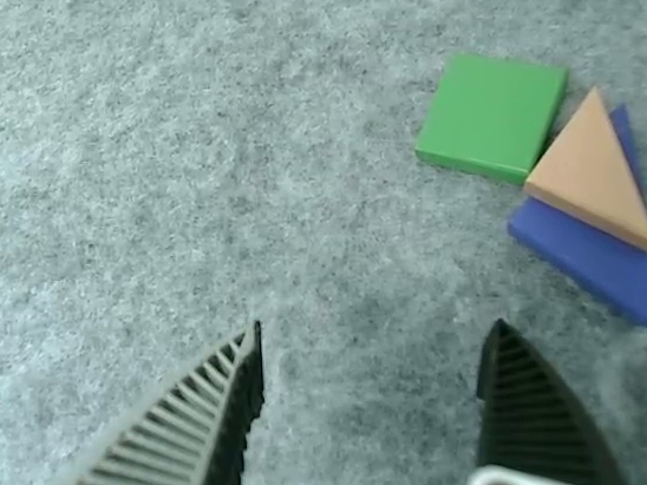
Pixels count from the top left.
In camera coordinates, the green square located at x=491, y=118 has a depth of 16.4 centimeters.
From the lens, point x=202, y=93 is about 21.0 centimeters away.
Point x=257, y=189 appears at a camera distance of 18.7 centimeters.
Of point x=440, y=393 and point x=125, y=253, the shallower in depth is point x=440, y=393.
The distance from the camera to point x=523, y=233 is 15.1 centimeters.
